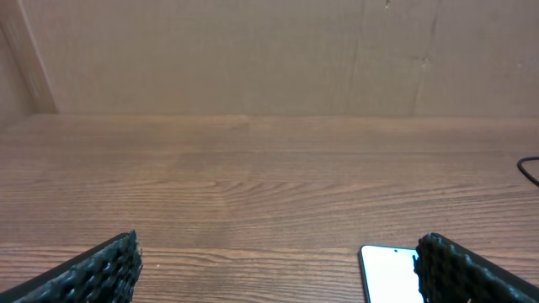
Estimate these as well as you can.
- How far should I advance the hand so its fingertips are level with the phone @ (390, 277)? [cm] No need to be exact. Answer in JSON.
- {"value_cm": 11}
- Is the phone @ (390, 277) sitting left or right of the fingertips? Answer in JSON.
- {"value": "right"}
